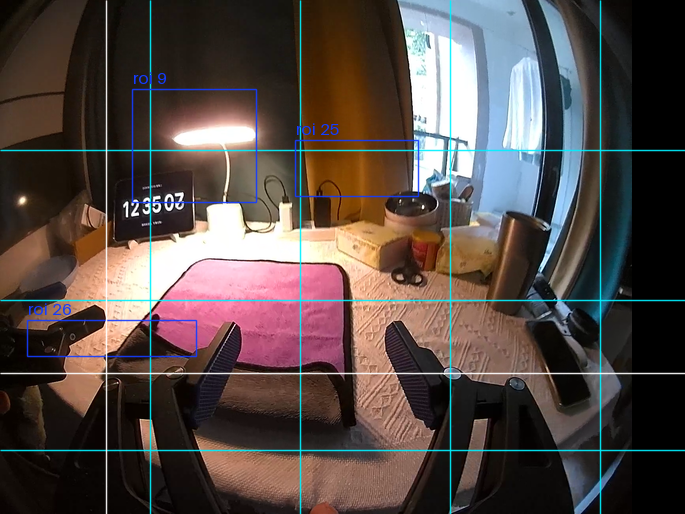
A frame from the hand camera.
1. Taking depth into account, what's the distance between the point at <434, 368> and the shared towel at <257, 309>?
roughly 29.1cm
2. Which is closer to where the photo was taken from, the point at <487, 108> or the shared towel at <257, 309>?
the shared towel at <257, 309>
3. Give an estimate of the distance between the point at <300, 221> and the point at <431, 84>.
roughly 228.2cm
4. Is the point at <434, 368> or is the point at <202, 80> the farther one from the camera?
the point at <202, 80>
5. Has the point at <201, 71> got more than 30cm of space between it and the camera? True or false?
true
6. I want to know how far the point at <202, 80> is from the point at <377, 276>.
roughly 62.9cm
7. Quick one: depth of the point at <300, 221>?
roughly 61.3cm
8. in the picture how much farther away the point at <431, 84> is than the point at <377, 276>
roughly 129.8cm
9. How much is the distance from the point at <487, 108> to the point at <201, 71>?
roughly 232.2cm
